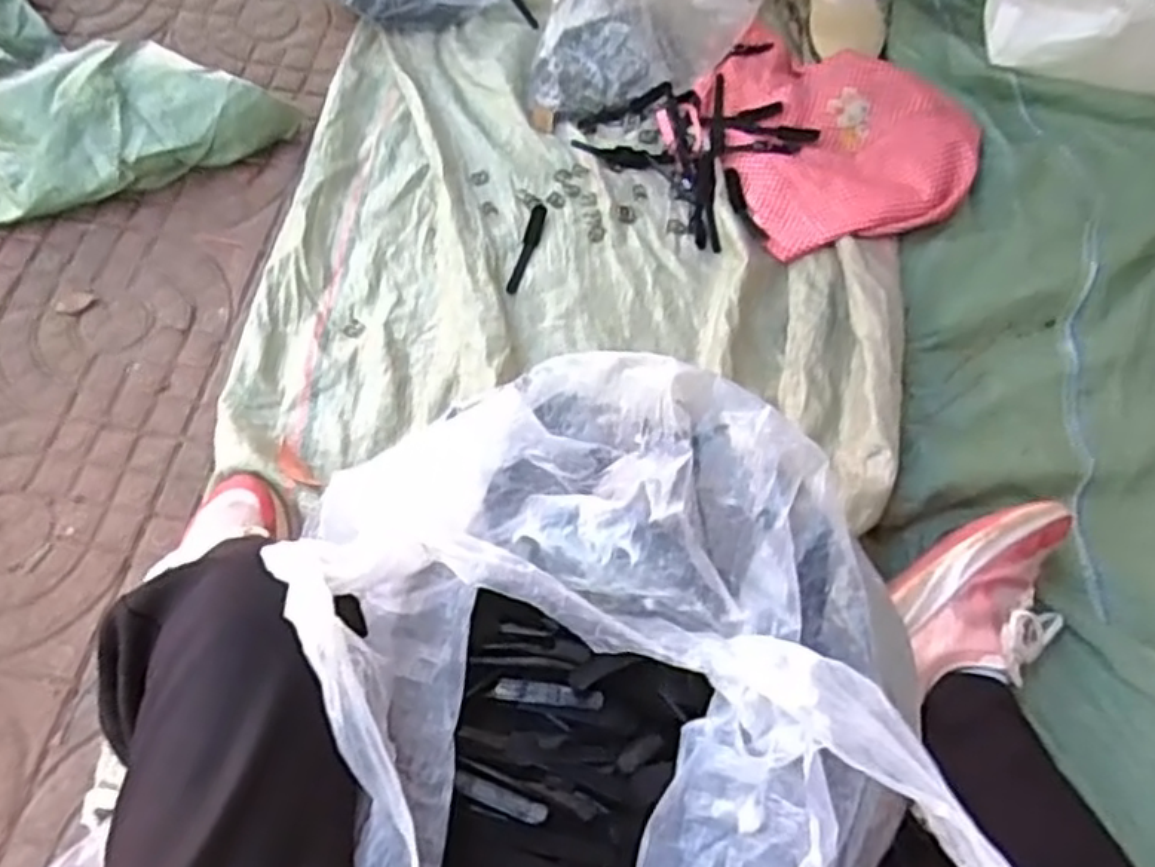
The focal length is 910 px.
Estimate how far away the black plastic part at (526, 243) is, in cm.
102.8
